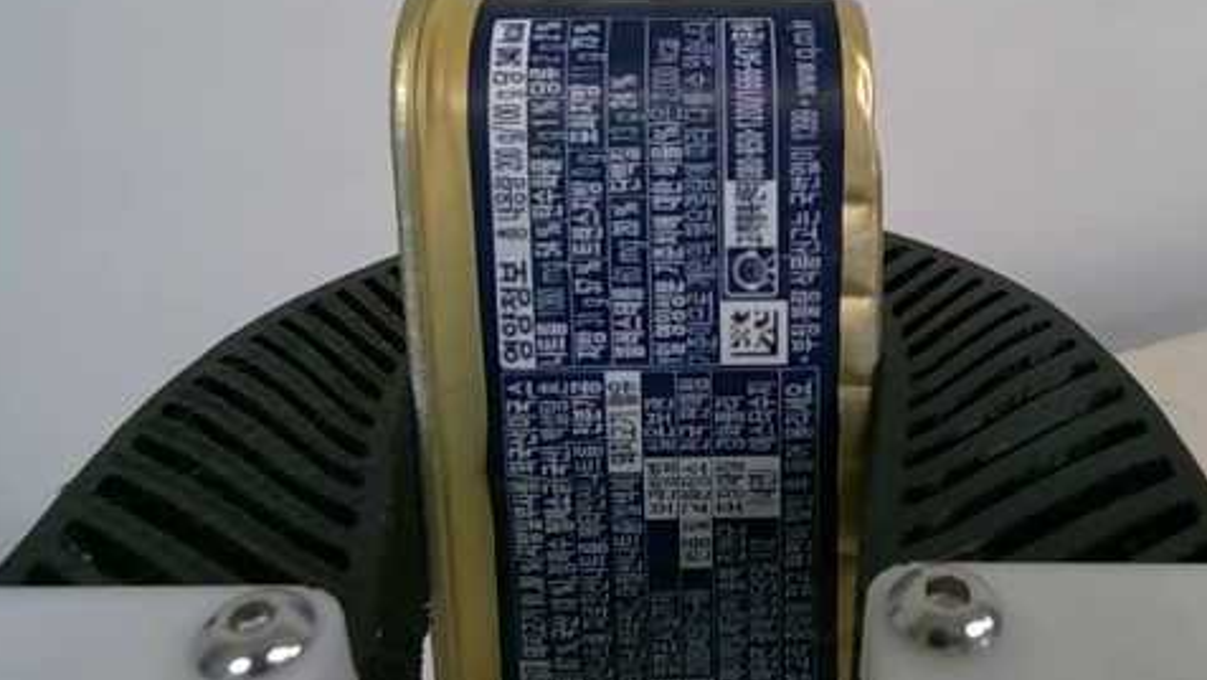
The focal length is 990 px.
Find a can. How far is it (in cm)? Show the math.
Position in the image: (642, 176)
Endpoints: (414, 379), (879, 343)
Size in pixels = sqrt((879 - 414)^2 + (379 - 343)^2) = 466 px
True size: about 4.7 cm
Distance = focal length * true size / size in pixels = 990 * 4.7 / 466 = 10.0 cm
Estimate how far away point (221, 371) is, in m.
0.10
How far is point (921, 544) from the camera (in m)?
0.08
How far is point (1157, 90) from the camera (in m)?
0.57
